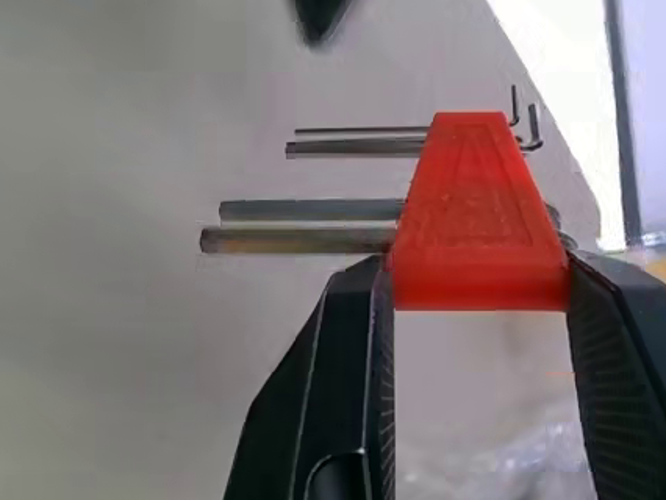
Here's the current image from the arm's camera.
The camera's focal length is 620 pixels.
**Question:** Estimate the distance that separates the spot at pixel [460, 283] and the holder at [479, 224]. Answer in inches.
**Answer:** 0.6 in.

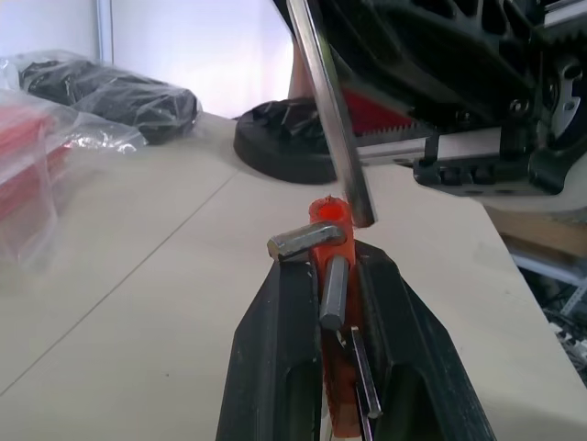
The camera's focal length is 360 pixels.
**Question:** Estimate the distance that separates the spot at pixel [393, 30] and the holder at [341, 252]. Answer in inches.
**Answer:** 1.8 in.

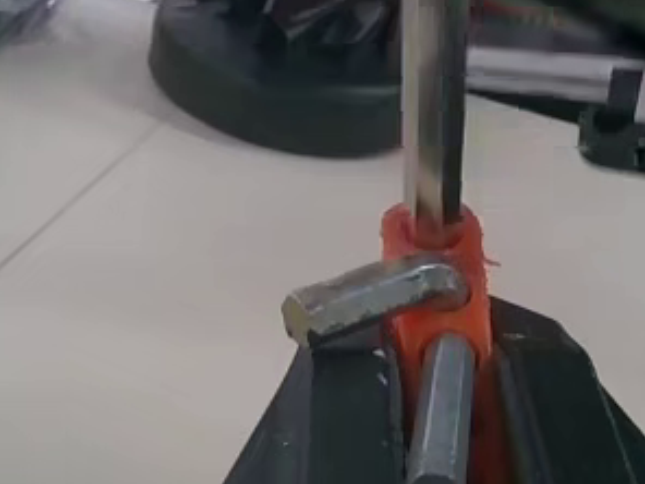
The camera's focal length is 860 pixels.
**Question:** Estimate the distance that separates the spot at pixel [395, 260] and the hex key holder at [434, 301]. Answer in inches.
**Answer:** 0.2 in.

